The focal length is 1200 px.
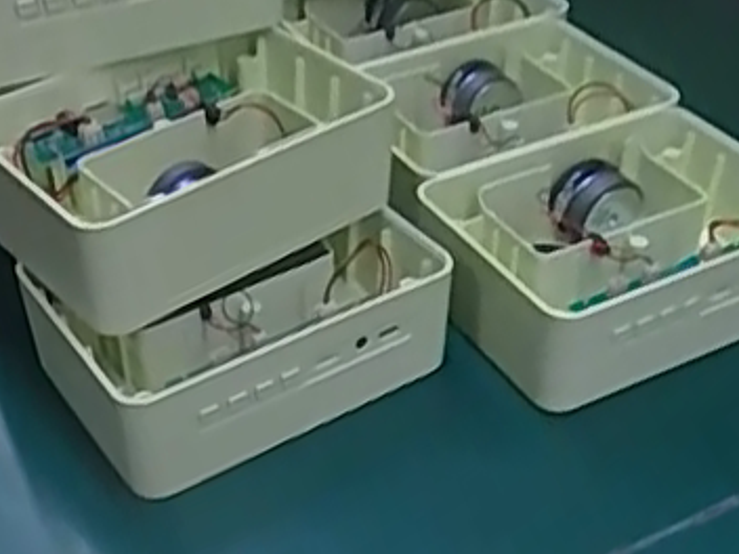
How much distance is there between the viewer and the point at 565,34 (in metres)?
0.611

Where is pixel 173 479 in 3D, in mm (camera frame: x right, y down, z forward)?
(-69, 72, 421)

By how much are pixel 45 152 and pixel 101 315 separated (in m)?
0.087

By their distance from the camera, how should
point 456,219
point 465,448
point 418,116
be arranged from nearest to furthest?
point 465,448
point 456,219
point 418,116

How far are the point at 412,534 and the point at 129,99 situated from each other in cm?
20.9

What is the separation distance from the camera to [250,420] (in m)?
0.426

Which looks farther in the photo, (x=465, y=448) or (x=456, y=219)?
(x=456, y=219)

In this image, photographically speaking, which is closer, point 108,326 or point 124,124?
point 108,326

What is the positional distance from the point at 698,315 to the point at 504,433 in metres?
0.087

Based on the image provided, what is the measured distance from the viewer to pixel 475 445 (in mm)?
452

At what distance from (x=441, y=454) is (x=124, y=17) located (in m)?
0.210

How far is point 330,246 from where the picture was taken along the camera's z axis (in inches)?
18.58

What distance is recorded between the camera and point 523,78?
612 millimetres

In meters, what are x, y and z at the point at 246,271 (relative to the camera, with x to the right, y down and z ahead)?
(-0.046, -0.002, 0.444)

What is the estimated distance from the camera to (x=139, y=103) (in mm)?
484

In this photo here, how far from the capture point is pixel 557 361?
442 mm

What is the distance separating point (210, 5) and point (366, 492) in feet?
0.677

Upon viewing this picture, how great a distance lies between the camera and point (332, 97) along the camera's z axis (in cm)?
48.2

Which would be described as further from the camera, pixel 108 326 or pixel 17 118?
pixel 17 118

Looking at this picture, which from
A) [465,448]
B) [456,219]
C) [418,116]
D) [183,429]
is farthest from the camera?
[418,116]

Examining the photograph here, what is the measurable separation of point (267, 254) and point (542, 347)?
10.7 cm

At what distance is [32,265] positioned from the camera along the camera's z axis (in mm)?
449

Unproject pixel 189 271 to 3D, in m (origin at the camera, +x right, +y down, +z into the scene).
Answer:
(-0.063, -0.002, 0.422)
